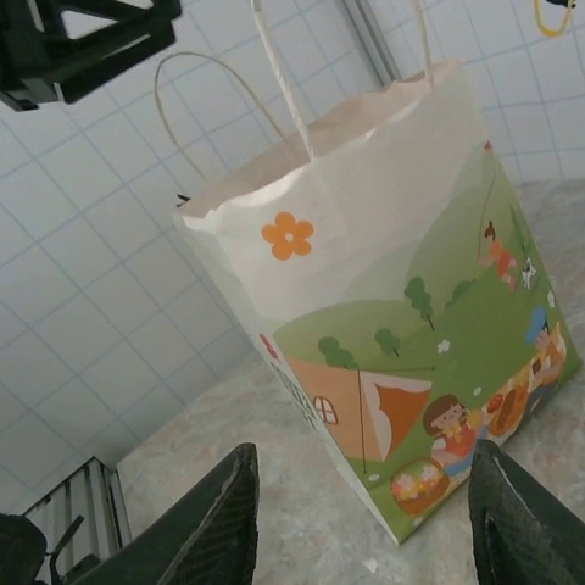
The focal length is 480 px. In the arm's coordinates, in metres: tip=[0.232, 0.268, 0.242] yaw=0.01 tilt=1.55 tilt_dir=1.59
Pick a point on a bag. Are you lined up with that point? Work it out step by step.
Bag: at (368, 250)
Going straight down, the gripper lands: below the picture
Offset right in the picture ≈ -0.008 m
Offset up in the picture ≈ 0.170 m
Picture right, in the arm's axes = (cos(yaw), sin(yaw)) = (cos(0.01), sin(0.01)) = (1.000, 0.010)
Picture up, in the arm's axes = (-sin(yaw), cos(yaw)) = (-0.010, 1.000)
Move = offset right × picture right + offset up × picture up = -0.008 × (1.000, 0.010) + 0.170 × (-0.010, 1.000) = (-0.010, 0.170) m
Target = tip + move = (0.232, 0.268) + (-0.010, 0.170) = (0.222, 0.438) m
Distance to move = √((-0.010)² + 0.170²) = 0.170 m
Lined up (within 0.02 m)? 0.170 ≥ 0.02, so no
